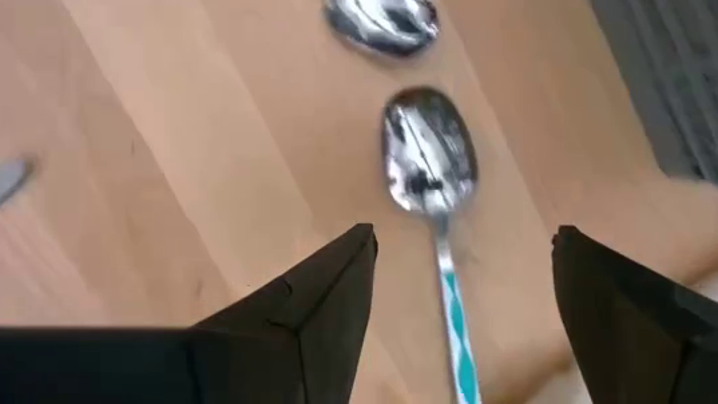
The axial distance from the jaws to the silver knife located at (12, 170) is 2.5 inches.
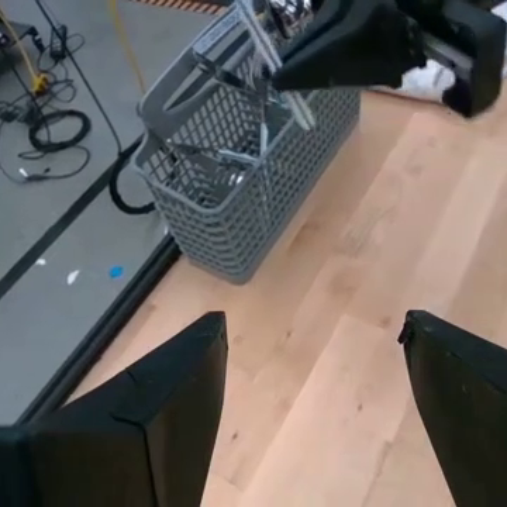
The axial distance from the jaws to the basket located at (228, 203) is 12.2 inches.
